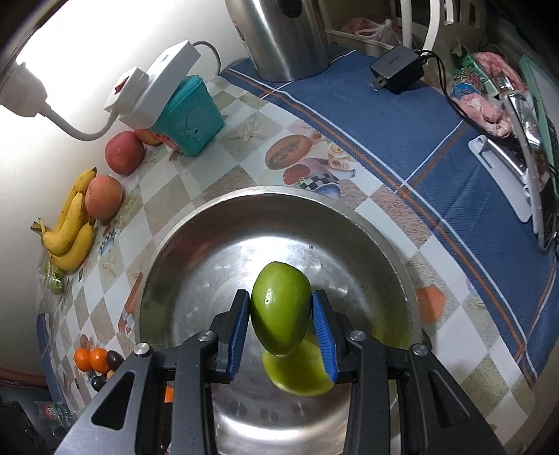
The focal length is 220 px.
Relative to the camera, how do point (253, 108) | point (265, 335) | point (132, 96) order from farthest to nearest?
point (253, 108) → point (132, 96) → point (265, 335)

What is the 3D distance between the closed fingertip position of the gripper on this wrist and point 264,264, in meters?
0.054

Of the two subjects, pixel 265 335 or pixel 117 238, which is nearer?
pixel 265 335

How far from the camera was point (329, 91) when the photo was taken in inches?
8.88

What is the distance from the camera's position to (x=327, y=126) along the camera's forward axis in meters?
0.205

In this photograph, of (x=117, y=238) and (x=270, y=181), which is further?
(x=117, y=238)

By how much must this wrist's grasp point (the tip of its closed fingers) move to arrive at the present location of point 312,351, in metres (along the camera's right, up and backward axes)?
(0.021, -0.033, 0.008)

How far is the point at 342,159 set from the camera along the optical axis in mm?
187

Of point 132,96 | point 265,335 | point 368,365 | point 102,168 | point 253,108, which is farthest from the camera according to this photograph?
point 102,168

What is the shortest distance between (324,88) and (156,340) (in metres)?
0.356

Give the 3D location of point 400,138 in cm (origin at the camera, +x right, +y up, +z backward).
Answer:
(12.8, 10.7, -17.8)

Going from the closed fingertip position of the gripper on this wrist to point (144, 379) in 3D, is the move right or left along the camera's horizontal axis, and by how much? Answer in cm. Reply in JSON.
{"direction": "left", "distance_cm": 4.6}

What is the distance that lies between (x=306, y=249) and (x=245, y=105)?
0.739 feet

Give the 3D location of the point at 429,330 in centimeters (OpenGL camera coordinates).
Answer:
(11.7, -6.9, -12.4)

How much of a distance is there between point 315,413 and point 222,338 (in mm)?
123

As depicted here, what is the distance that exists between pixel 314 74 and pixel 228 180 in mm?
214

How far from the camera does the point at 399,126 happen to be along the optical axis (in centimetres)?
18.2

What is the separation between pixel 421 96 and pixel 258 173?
24.4 centimetres

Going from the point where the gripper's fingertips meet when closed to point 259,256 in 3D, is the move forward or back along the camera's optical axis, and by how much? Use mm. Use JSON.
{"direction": "forward", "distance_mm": 53}

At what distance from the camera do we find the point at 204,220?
17.7 centimetres

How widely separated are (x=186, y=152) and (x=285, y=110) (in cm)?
13.5

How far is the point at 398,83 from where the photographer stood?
0.599 feet

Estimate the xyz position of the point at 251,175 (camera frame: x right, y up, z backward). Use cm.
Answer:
(-2.7, 6.7, -21.0)

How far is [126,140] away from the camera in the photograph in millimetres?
255

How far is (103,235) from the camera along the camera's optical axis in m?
0.268

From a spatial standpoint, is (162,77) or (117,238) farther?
(117,238)

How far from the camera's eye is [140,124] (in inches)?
6.43
